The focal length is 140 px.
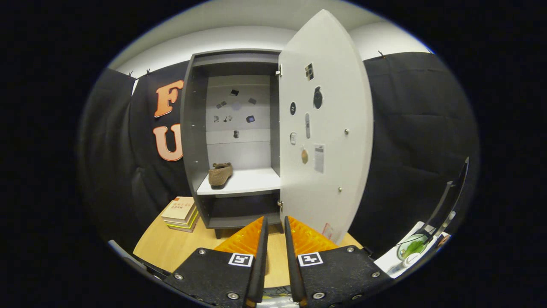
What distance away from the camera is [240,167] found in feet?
2.477

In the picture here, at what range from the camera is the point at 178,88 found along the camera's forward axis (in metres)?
0.706

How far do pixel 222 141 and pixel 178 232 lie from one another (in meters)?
0.632

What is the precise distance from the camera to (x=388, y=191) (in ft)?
2.715

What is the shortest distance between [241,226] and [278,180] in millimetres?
278

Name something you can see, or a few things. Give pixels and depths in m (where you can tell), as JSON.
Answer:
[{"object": "white shelf", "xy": [248, 182], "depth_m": 0.568}, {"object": "cabinet", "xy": [233, 137], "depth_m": 0.711}, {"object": "table", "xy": [171, 246]}]

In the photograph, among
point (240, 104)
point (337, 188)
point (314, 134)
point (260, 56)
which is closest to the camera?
point (337, 188)

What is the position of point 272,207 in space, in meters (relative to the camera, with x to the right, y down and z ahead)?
(-0.019, 0.270, 0.658)

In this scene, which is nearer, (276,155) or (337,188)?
(337,188)

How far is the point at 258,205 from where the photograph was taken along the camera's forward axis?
26.50 inches

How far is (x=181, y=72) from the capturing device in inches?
26.43

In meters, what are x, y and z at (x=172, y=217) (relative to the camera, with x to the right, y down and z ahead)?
(-0.516, 0.327, 0.495)

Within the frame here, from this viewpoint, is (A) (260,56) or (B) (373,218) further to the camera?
(B) (373,218)

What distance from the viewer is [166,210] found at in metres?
0.535

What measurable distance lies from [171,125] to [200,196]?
0.683 m

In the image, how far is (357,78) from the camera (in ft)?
0.458

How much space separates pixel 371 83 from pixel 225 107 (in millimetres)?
1115

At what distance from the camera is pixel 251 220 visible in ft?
1.844
